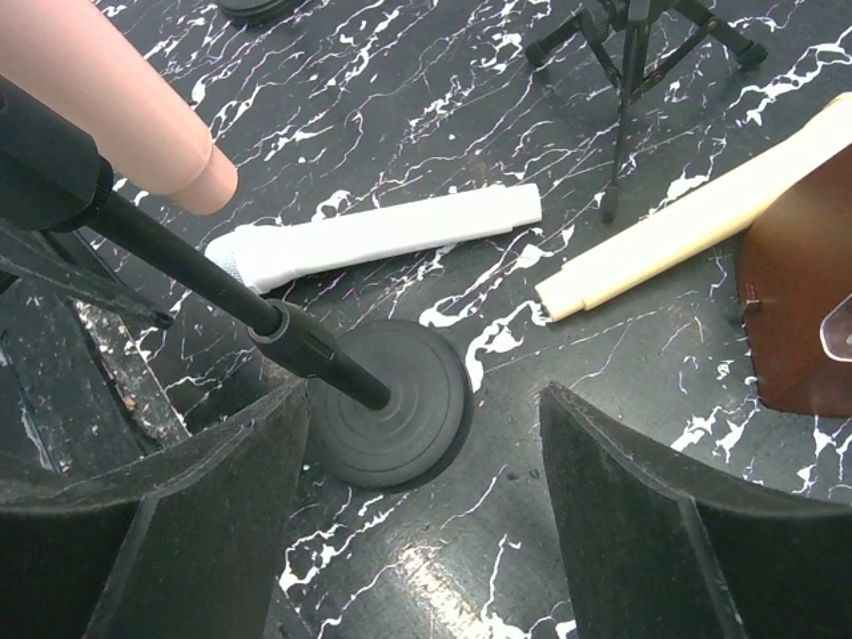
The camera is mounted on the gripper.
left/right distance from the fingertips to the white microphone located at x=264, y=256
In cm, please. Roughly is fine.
That's 11 centimeters to the left.
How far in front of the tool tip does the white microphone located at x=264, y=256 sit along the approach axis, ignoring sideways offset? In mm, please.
It's 183 millimeters.
